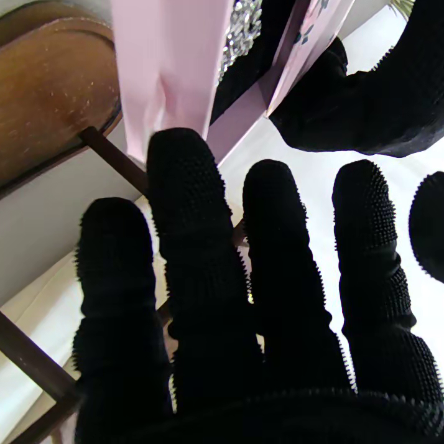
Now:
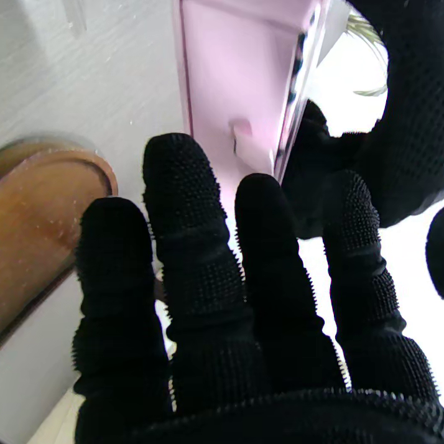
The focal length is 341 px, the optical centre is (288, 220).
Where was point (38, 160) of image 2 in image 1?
[69, 25]
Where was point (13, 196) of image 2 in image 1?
[37, 53]
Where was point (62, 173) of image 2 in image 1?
[88, 47]
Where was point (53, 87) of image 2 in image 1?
out of view
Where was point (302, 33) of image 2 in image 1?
out of view
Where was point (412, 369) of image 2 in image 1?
on the gripper
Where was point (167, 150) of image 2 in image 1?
on the gripper
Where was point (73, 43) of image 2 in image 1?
out of view
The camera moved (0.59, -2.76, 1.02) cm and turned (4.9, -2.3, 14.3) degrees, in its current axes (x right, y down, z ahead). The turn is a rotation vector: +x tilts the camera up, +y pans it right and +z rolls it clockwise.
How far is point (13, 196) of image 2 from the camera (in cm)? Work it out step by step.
Match in image 1: (37, 53)
Lens distortion: small
With the camera's turn undone = (37, 53) rotated by (-4.9, 2.3, -14.3) degrees = (37, 152)
Parallax in y = 152 - 196 = -44 px
Pixels from centre = 152 - 220 = -68 px
Depth = (focal length · move down - pixels from centre · move ahead) / parallax = (341 · (-2.76) - (-68) · 1.02) / (-44) = (-941.16 - (-69.36)) / (-44) = -871.8 / (-44) = 19.8 cm
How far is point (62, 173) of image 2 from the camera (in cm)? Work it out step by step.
Match in image 1: (88, 47)
Lens distortion: small
With the camera's turn undone = (88, 47) rotated by (-4.9, 2.3, -14.3) degrees = (81, 135)
Parallax in y = 135 - 173 = -38 px
Pixels from centre = 135 - 220 = -85 px
Depth = (focal length · move down - pixels from centre · move ahead) / parallax = (341 · (-2.76) - (-85) · 1.02) / (-38) = (-941.16 - (-86.7)) / (-38) = -854.46 / (-38) = 22.5 cm
